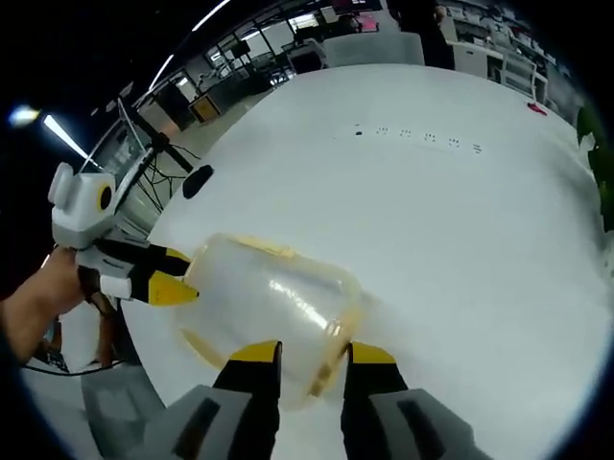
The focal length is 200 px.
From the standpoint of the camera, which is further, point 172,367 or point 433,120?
point 433,120

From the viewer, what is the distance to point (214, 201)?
378mm

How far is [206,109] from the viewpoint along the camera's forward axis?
340.8 cm

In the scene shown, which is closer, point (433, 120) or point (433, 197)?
point (433, 197)

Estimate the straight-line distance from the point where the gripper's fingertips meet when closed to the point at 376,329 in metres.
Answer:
0.074

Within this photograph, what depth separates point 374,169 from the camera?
0.262 m

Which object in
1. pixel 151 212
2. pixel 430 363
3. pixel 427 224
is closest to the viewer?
pixel 430 363

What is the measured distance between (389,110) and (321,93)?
0.852ft

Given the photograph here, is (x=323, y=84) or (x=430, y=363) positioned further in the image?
(x=323, y=84)

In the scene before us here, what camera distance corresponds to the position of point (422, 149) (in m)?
0.248

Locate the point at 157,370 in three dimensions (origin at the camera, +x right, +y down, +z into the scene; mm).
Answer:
(-278, 230, 241)

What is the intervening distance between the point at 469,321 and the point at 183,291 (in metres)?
0.267

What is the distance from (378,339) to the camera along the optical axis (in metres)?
0.167

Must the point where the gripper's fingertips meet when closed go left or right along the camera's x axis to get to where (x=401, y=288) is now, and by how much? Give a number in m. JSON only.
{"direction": "right", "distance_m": 0.080}

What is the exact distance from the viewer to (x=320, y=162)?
309 mm

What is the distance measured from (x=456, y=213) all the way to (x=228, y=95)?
16.701 ft

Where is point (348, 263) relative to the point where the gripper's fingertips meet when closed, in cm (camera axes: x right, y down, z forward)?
(3.2, -3.7, 8.7)

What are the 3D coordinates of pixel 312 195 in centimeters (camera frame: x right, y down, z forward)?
(0.5, -7.3, 28.1)

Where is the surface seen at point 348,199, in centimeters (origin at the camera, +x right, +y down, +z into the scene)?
(5.2, -6.0, 25.3)

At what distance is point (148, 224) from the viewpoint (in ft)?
4.902

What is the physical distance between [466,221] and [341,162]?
201mm

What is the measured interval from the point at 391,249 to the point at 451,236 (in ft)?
0.238

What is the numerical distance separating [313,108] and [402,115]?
23.2 cm

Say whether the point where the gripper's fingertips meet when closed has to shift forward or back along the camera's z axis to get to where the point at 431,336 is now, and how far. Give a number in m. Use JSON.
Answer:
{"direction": "forward", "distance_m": 0.021}

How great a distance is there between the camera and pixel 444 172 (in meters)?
0.218

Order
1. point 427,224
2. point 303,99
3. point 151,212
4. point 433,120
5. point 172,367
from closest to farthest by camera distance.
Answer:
point 427,224 → point 172,367 → point 433,120 → point 303,99 → point 151,212

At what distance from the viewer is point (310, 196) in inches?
11.02
